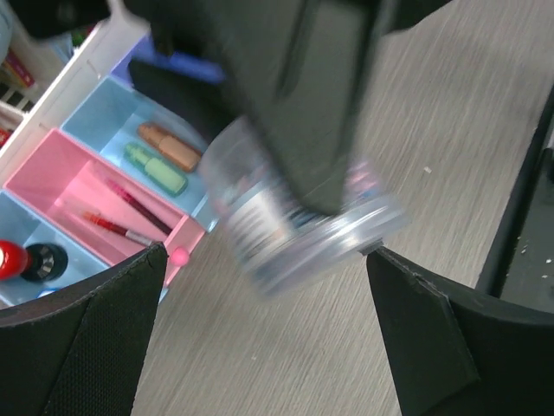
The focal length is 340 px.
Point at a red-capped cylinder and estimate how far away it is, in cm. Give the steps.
Pixel: (9, 258)
Opposite edges: (15, 243), (15, 276)
Span in pixels = 276 - 243 = 33 px
Physical span ≈ 2.9 cm
Depth = focal length * physical span / span in pixels = 340 * 2.9 / 33 = 29.9 cm
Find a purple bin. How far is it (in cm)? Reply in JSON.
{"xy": [164, 62], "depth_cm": 17.4}
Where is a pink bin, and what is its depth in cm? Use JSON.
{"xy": [65, 178], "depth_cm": 37.3}
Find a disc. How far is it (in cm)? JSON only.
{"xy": [303, 230], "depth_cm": 9.4}
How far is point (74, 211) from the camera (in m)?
0.376
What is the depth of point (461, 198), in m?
0.387
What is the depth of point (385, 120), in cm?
41.1
